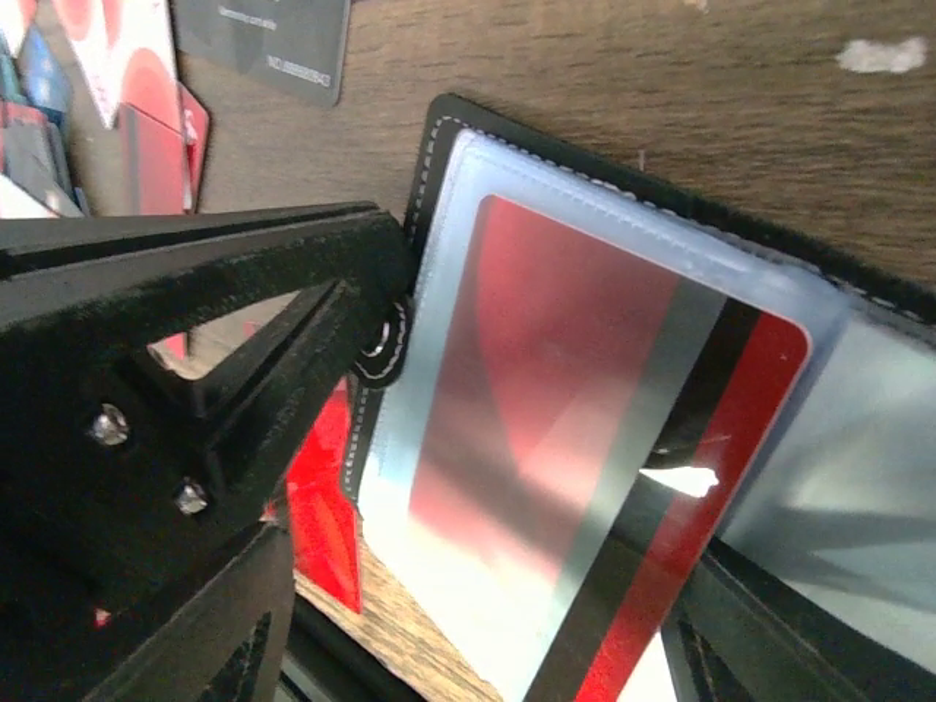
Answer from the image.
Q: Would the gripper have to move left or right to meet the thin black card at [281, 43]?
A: left
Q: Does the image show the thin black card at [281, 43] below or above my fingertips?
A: above
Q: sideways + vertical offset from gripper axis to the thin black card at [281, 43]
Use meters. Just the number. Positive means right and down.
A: [-0.050, -0.082]
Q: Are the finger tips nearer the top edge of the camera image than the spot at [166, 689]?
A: yes
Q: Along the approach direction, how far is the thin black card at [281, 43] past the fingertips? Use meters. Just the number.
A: 0.092
